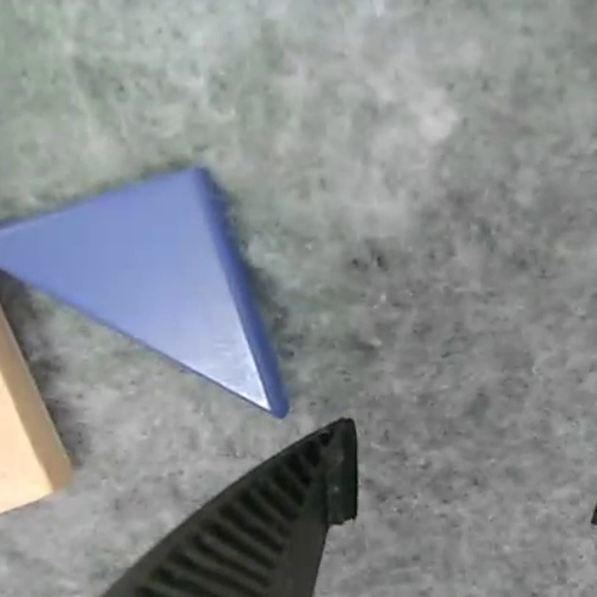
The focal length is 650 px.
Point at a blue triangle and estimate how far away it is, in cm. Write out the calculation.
Location: (158, 288)
Opposite edges: (121, 332), (205, 171)
Span in pixels = sqrt((205 - 121)**2 + (332 - 171)**2) = 182 px
Real span ~ 3.4 cm
Distance = focal length * real span / span in pixels = 650 * 3.4 / 182 = 12.1 cm
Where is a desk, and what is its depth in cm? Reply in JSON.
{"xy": [500, 209], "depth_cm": 12.9}
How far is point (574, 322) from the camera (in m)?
0.133
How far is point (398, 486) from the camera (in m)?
0.137
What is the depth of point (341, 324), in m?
0.132
